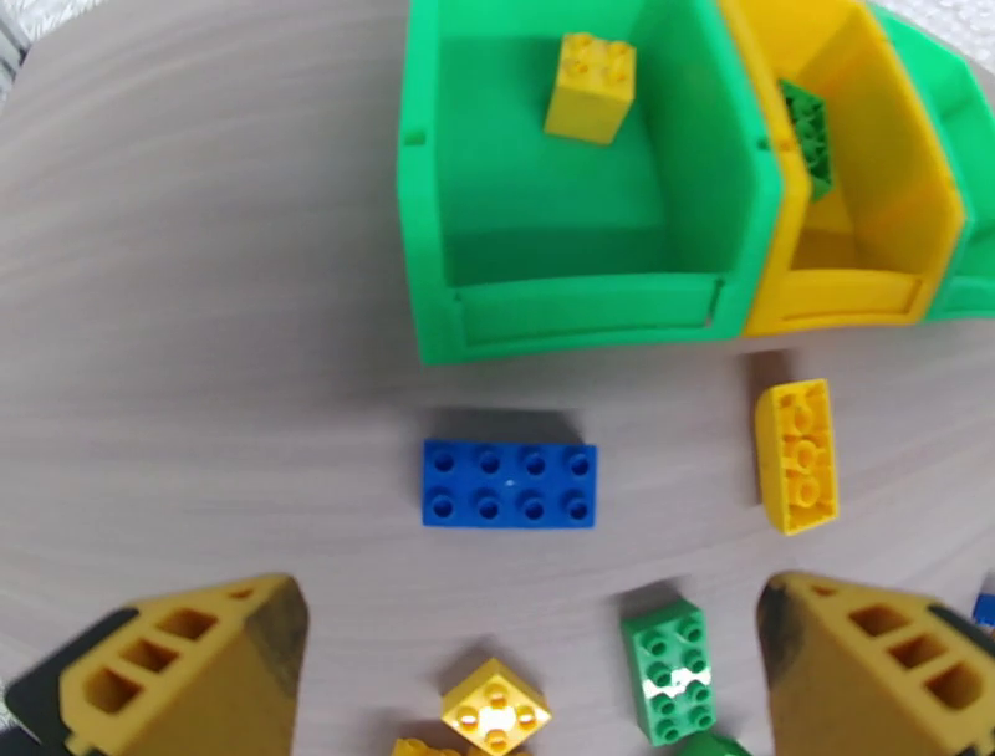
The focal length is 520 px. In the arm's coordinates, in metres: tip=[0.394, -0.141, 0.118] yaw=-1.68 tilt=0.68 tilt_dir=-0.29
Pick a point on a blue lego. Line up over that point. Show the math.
Blue lego: at (508, 483)
Going straight down, the gripper lands at: (484, 536)
Error right in the picture ≈ 0.007 m
Error up in the picture ≈ 0.023 m
Picture right, in the arm's axes = (cos(yaw), sin(yaw)) = (cos(-1.68), sin(-1.68)) = (-0.109, -0.994)
Picture up, in the arm's axes = (-sin(yaw), cos(yaw)) = (0.994, -0.109)
Move = error right * picture right + error up * picture up = 0.007 * (-0.109, -0.994) + 0.023 * (0.994, -0.109) = (0.022, -0.009) m
Target = tip + move = (0.394, -0.141) + (0.022, -0.009) = (0.416, -0.150) m
Distance to move = sqrt(0.022^2 + (-0.009)^2) = 0.024 m
Already lined up (within 0.02 m)? 0.024 >= 0.02, so no
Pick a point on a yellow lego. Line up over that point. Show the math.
Yellow lego: at (590, 86)
Going straight down, the gripper lands at: (484, 536)
Error right in the picture ≈ 0.035 m
Error up in the picture ≈ 0.174 m
Picture right, in the arm's axes = (cos(yaw), sin(yaw)) = (cos(-1.68), sin(-1.68)) = (-0.109, -0.994)
Picture up, in the arm's axes = (-sin(yaw), cos(yaw)) = (0.994, -0.109)
Move = error right * picture right + error up * picture up = 0.035 * (-0.109, -0.994) + 0.174 * (0.994, -0.109) = (0.169, -0.054) m
Target = tip + move = (0.394, -0.141) + (0.169, -0.054) = (0.563, -0.195) m
Distance to move = sqrt(0.169^2 + (-0.054)^2) = 0.177 m
Already lined up (within 0.02 m)? 0.177 >= 0.02, so no
